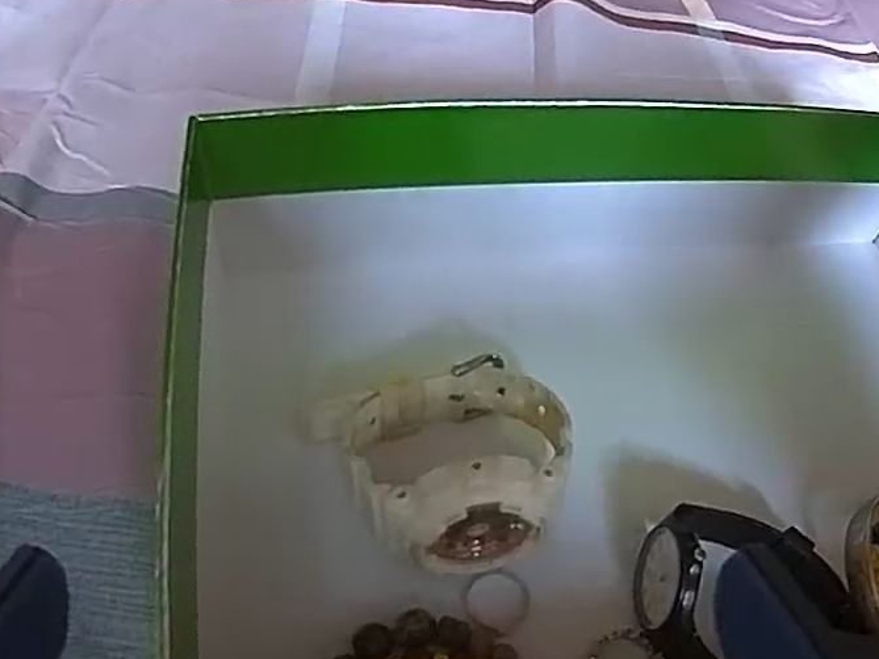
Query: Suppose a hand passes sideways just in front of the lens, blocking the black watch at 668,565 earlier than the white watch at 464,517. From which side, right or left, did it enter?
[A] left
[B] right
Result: B
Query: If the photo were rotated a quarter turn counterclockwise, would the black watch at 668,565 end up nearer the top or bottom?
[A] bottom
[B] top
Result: B
